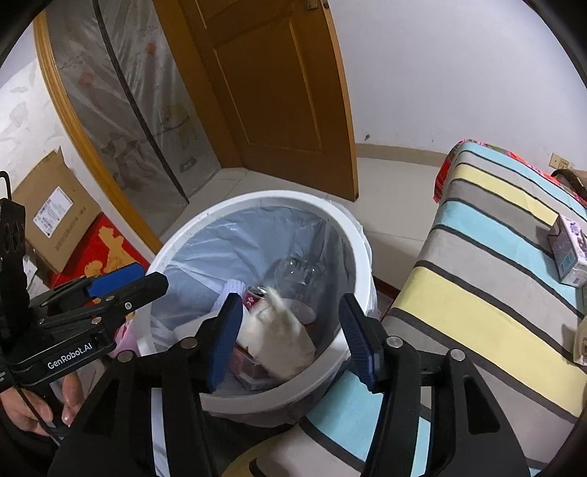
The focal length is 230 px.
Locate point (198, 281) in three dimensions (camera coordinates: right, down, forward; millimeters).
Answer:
(-122, 53, 289)

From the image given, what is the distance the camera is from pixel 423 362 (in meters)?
0.064

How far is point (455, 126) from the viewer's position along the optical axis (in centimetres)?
79.3

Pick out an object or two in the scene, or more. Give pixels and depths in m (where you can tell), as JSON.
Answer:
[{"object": "wooden door", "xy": [286, 95], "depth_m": 0.768}, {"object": "cardboard box", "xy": [48, 217]}, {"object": "bin", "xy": [257, 196], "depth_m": 0.271}, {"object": "cream paper bag", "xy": [283, 338], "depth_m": 0.214}, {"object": "striped bed", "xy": [495, 264]}]

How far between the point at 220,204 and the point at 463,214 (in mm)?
287

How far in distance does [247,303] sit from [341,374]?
0.175m

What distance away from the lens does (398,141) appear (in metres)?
1.042

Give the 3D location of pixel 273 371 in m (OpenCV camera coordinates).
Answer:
(-0.014, 0.124, 0.193)

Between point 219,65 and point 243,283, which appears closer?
point 243,283

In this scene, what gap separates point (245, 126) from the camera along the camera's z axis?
3.557ft

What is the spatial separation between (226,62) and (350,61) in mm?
609

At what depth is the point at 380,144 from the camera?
1.110m

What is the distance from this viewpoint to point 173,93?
99.9 cm

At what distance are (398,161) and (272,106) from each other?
0.736 m

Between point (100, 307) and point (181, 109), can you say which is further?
point (181, 109)

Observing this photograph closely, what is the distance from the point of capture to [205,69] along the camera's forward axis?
0.911 m

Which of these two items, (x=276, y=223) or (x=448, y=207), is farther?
(x=276, y=223)

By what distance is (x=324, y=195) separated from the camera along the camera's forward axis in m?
1.032
